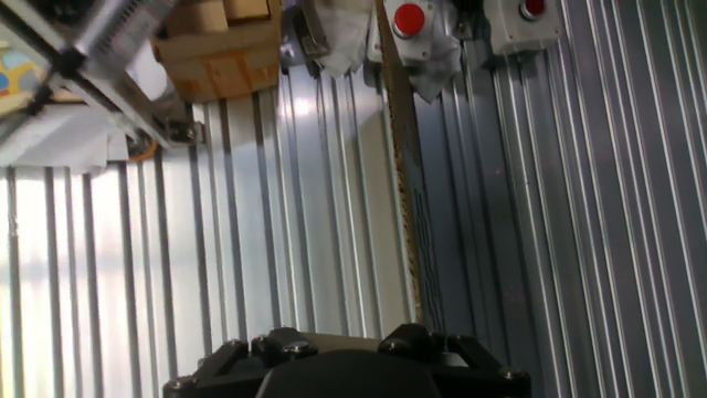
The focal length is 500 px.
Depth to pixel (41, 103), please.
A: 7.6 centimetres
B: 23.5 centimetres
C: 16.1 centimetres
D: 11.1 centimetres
B: 23.5 centimetres
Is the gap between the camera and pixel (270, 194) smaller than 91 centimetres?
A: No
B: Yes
B: Yes
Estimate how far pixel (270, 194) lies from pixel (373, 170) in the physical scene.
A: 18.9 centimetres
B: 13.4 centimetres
B: 13.4 centimetres
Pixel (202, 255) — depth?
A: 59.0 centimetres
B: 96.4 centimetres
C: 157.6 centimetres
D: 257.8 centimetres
A: 59.0 centimetres
